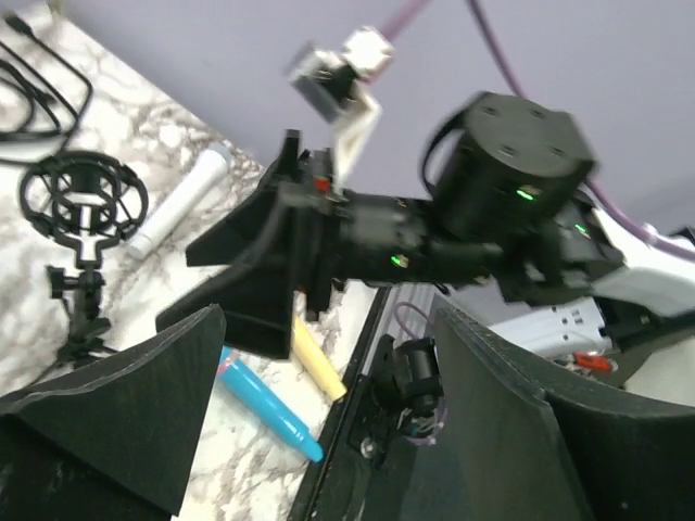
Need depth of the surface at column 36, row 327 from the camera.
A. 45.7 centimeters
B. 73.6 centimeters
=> A.
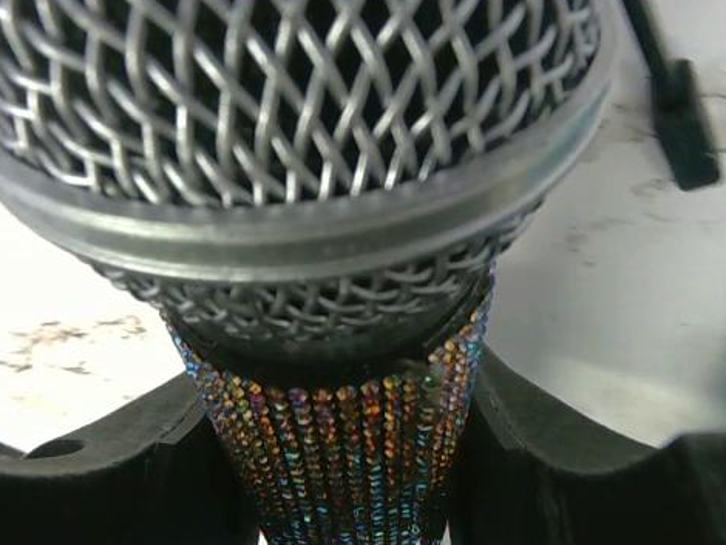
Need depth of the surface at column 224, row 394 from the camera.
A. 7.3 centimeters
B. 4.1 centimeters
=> A.
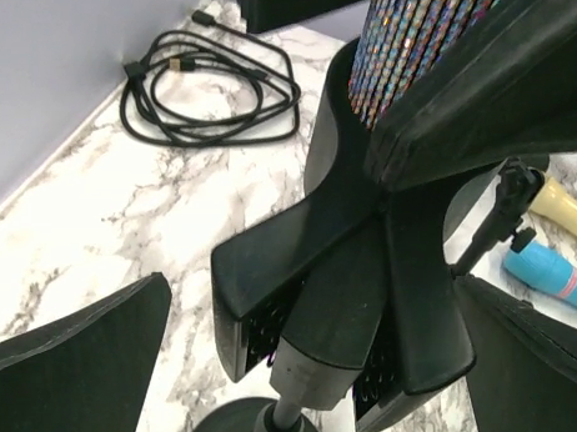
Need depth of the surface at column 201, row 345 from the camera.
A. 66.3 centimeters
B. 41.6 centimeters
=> B.
